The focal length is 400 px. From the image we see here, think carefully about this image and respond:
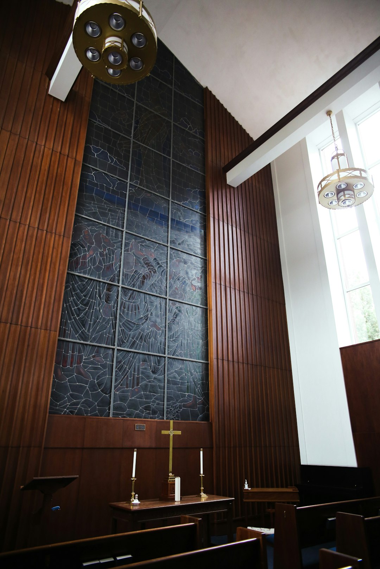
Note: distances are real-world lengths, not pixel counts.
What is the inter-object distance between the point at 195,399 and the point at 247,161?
438 cm

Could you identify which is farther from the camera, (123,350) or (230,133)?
(230,133)

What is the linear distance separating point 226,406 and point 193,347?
1049 mm

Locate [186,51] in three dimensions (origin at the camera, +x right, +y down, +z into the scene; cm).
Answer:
(-6, -451, 780)

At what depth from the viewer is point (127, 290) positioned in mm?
5793

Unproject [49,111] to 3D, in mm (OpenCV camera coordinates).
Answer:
(-1996, -2459, 5719)

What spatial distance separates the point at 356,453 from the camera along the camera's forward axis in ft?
20.9

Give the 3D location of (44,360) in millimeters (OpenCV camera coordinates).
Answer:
(-1676, 880, 4664)

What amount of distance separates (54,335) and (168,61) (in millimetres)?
5837

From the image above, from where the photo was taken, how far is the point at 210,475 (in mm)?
5773

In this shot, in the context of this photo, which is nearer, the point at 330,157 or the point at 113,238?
the point at 113,238

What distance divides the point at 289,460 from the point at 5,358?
4.88 meters

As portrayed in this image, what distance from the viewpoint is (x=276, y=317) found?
7742 mm

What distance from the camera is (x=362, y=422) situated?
642 cm

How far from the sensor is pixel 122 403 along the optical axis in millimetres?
5242

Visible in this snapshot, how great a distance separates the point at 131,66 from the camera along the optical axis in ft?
10.7

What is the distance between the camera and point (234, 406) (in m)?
6.34

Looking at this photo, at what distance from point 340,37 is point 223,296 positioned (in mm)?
4886

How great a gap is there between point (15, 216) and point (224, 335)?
11.9 feet

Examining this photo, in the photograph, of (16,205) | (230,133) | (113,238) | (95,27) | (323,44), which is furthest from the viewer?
(230,133)

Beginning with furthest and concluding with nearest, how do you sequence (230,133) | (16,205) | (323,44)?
(230,133) > (323,44) > (16,205)

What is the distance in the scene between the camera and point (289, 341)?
7.77m
